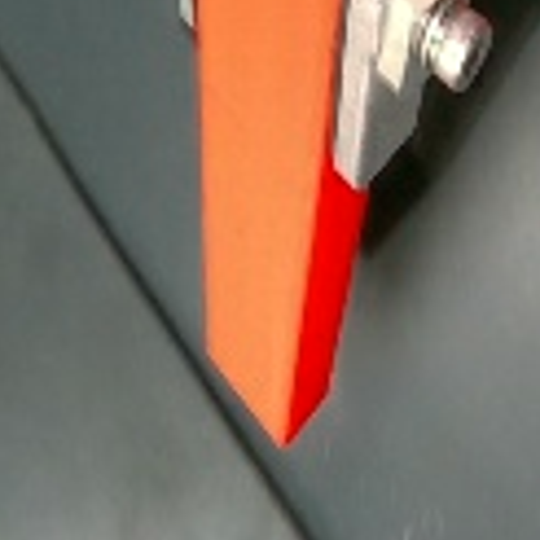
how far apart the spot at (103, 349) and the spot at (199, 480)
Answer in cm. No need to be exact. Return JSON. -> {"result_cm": 8}
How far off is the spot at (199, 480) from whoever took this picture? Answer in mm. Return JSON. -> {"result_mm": 359}
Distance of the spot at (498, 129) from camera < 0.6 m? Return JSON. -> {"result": true}
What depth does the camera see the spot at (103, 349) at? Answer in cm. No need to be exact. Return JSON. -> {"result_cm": 38}
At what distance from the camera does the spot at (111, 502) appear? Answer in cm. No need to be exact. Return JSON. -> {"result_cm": 36}
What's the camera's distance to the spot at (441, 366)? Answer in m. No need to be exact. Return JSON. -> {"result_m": 0.31}
